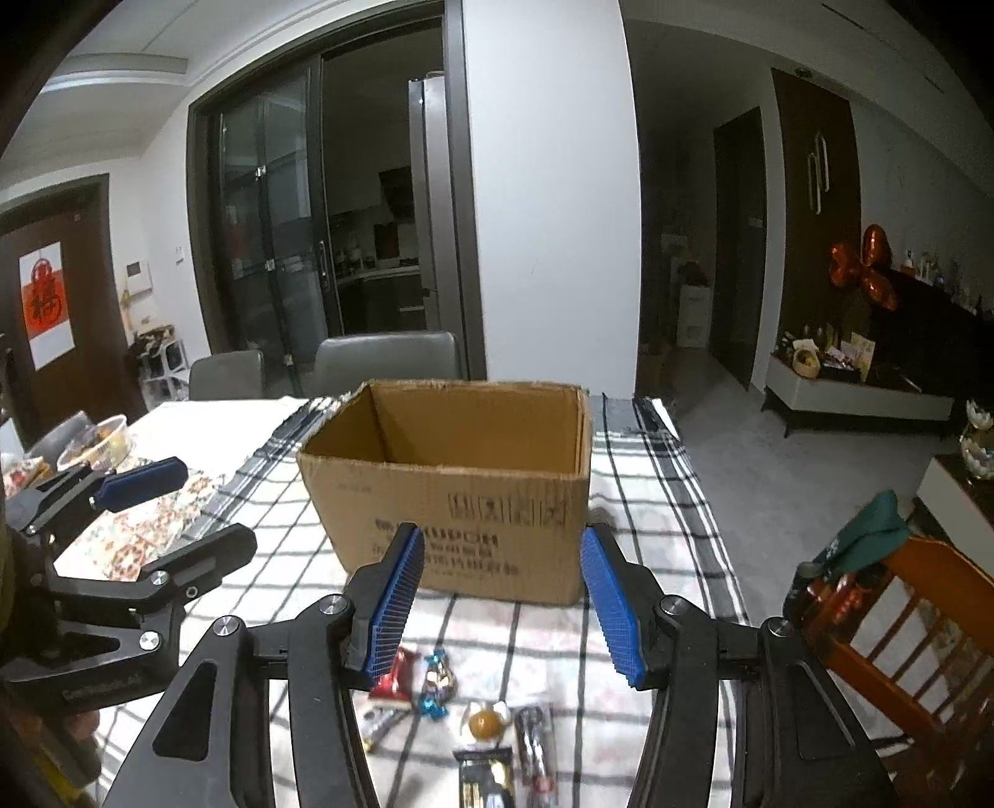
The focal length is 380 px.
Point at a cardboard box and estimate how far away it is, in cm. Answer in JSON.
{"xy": [491, 528], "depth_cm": 27.1}
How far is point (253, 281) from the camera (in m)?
1.55
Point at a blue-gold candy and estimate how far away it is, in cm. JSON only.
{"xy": [440, 680], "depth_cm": 24.6}
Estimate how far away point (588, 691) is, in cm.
23.8
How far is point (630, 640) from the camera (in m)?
0.07
